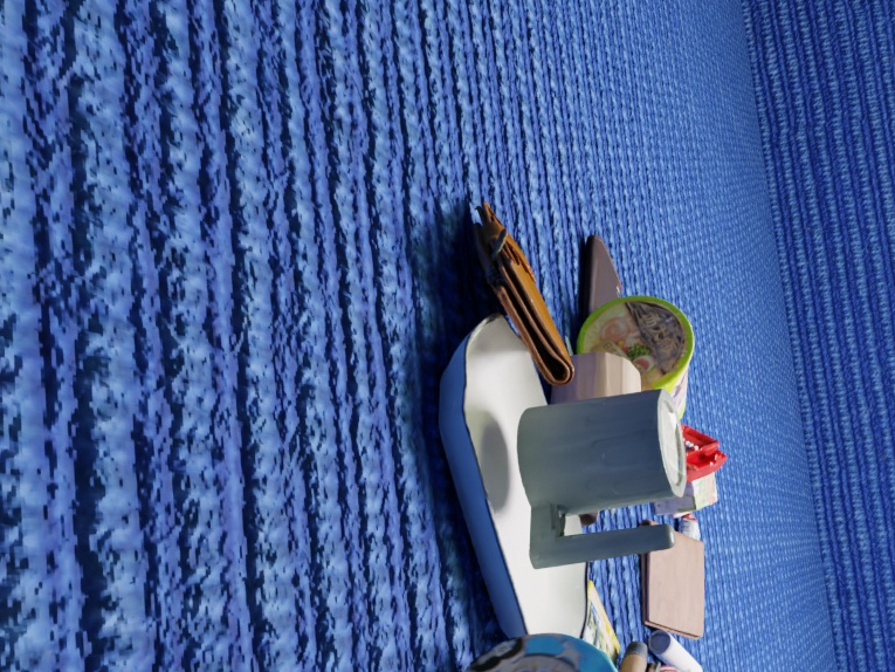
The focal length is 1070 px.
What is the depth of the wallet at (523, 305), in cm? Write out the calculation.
Opposite edges: (478, 208), (566, 383)
Actual span across the line of sight ≈ 14.6 cm
Apparent span = √((566 - 478)² + (383 - 208)²) = 196 px
Distance = focal length · actual span / apparent span = 1070 · 14.6 / 196 = 79.7 cm
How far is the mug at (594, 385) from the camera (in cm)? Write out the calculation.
Opposite edges: (636, 368), (581, 525)
Actual span across the line of sight ≈ 14.5 cm
Apparent span = √((636 - 581)² + (525 - 368)²) = 166 px
Distance = focal length · actual span / apparent span = 1070 · 14.5 / 166 = 93.5 cm
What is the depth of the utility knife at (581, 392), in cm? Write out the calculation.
Opposite edges: (600, 353), (582, 525)
Actual span across the line of sight ≈ 16.4 cm
Apparent span = √((600 - 582)² + (525 - 353)²) = 173 px
Distance = focal length · actual span / apparent span = 1070 · 16.4 / 173 = 101.4 cm
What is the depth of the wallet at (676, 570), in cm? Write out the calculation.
Opposite edges: (687, 516), (686, 637)
Actual span across the line of sight ≈ 13.2 cm
Apparent span = √((687 - 686)² + (637 - 516)²) = 121 px
Distance = focal length · actual span / apparent span = 1070 · 13.2 / 121 = 116.7 cm
